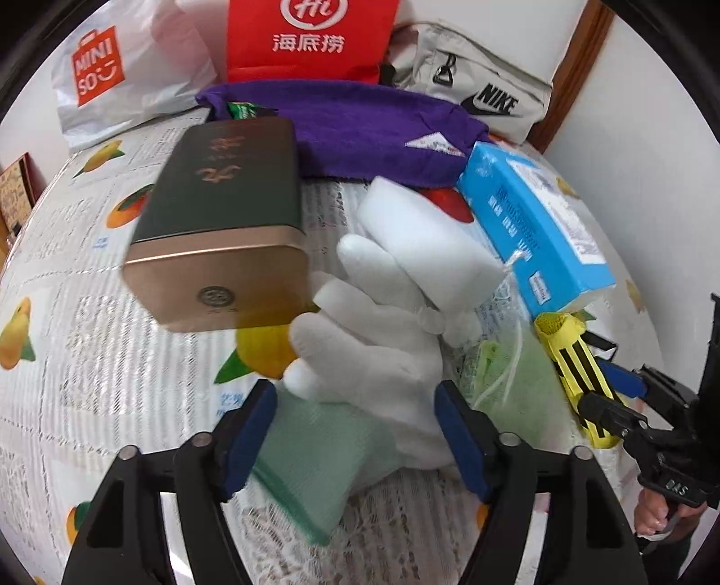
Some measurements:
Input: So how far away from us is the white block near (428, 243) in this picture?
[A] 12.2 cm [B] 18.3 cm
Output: A
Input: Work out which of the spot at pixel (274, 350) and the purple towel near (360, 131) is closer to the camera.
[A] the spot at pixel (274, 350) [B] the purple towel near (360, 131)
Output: A
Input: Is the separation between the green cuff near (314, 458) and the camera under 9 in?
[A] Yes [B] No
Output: A
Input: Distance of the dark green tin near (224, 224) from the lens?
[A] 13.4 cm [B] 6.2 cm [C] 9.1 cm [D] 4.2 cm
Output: C
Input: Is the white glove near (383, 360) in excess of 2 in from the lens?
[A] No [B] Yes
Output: B
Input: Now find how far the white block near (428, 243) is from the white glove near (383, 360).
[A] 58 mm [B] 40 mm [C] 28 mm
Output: A
